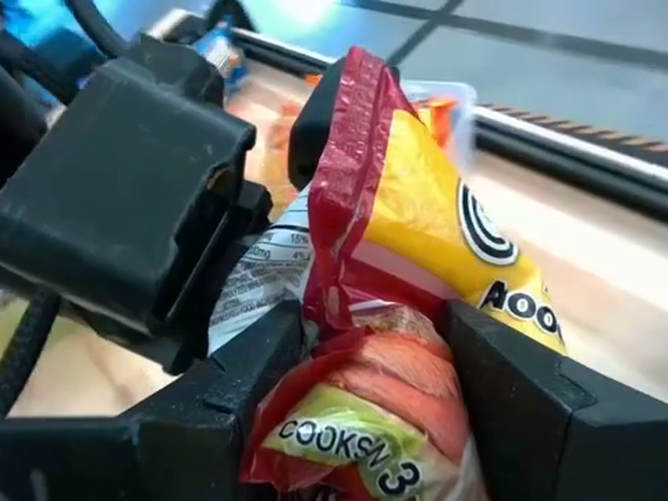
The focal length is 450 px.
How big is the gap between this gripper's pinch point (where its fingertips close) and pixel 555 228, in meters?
0.20

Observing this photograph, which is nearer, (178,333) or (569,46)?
(178,333)

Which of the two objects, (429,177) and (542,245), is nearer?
(429,177)

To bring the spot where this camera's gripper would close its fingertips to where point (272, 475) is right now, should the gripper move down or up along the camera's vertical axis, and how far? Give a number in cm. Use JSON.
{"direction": "down", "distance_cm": 1.9}

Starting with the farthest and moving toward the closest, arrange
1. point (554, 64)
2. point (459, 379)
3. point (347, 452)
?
1. point (554, 64)
2. point (459, 379)
3. point (347, 452)

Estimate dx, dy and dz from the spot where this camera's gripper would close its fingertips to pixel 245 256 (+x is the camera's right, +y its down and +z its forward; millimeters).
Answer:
(-34, -17, 2)

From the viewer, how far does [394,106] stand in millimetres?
106

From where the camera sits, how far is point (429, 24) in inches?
61.45

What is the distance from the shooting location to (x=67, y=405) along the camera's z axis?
1.090ft

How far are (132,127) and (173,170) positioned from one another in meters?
0.01

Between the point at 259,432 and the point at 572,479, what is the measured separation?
4.5 centimetres

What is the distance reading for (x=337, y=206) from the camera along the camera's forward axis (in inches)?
3.56

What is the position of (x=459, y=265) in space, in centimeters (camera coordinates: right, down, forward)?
(2.7, 0.3, 9.9)

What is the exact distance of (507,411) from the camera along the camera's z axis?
0.257 feet

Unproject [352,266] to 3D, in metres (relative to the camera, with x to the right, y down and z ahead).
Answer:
(0.004, 0.003, 0.096)

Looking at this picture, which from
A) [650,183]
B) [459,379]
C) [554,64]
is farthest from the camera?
[554,64]

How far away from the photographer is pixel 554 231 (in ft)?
0.87

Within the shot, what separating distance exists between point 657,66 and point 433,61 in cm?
62.1

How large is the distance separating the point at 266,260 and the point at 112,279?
1.31 inches

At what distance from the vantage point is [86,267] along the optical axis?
3.48 inches

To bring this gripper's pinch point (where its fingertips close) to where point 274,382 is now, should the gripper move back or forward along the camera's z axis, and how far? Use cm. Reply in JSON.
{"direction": "back", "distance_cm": 3.0}

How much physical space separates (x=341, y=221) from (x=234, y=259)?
3.9 centimetres

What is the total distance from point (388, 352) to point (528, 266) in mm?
41

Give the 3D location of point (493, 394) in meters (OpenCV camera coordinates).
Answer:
(0.029, 0.026, 0.083)

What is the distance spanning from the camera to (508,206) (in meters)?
0.28

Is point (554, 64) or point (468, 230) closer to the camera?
point (468, 230)

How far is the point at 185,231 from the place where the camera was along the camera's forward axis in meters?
0.10
